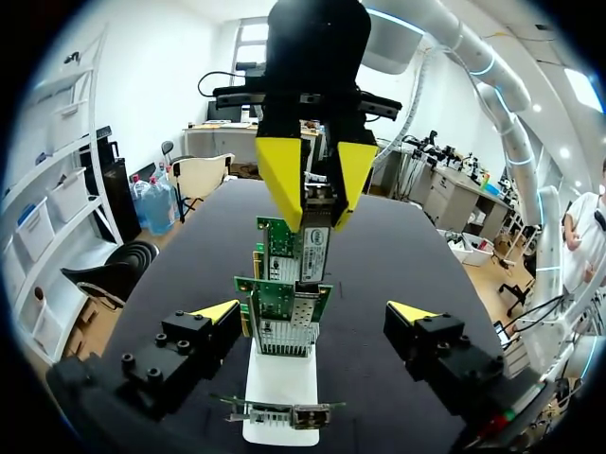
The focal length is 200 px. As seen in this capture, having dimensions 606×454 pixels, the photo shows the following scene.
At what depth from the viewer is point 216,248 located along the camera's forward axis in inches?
13.72

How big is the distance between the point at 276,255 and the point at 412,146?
2722 mm

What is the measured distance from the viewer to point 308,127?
234.0 centimetres

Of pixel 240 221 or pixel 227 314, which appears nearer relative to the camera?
pixel 227 314

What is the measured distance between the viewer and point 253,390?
16.0cm

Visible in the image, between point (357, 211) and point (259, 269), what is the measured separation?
39.4 centimetres

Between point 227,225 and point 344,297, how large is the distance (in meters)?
0.29

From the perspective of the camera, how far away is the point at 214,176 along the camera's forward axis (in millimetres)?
1273

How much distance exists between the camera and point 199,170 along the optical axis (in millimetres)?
1153

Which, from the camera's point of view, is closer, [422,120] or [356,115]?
[356,115]

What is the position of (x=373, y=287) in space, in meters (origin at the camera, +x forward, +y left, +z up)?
(0.327, -0.107, -0.097)

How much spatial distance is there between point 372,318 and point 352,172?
24.1 centimetres

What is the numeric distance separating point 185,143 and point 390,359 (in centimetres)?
299.5

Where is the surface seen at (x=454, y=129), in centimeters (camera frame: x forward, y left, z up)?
(218.4, -220.0, 157.9)

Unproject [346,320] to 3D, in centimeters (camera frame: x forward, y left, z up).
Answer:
(26.8, -4.9, -13.0)

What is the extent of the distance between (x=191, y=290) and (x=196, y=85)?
3083 millimetres

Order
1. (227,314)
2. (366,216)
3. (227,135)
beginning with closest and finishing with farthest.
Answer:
(227,314) → (366,216) → (227,135)

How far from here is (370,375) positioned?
198 millimetres

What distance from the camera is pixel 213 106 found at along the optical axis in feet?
7.75

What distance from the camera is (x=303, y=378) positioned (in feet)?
0.59

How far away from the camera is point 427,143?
183.1 cm

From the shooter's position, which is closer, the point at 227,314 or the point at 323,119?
the point at 227,314

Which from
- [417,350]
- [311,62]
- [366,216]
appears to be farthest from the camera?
[366,216]
